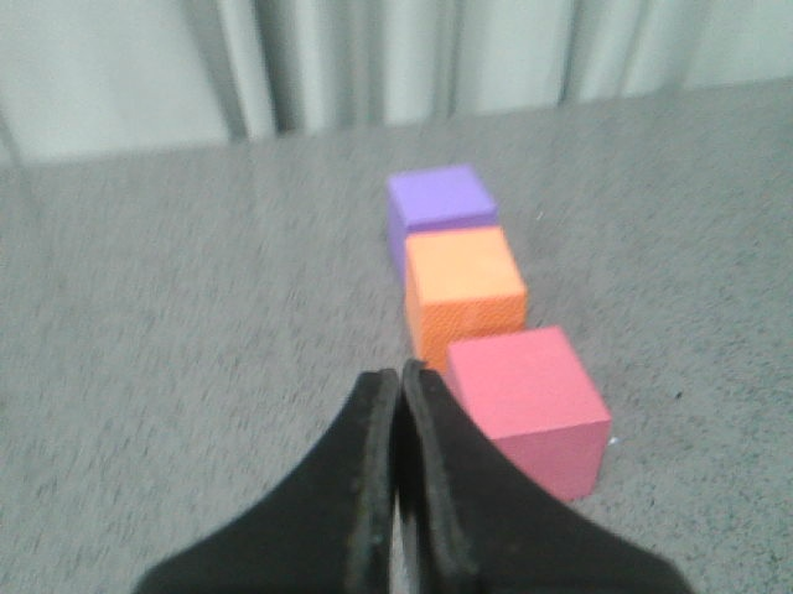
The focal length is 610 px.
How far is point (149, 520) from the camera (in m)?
0.29
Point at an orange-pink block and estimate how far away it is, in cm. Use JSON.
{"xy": [524, 386], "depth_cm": 27.7}
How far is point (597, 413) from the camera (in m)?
0.26
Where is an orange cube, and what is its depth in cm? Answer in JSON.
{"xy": [466, 291], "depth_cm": 33.2}
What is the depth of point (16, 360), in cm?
38.2
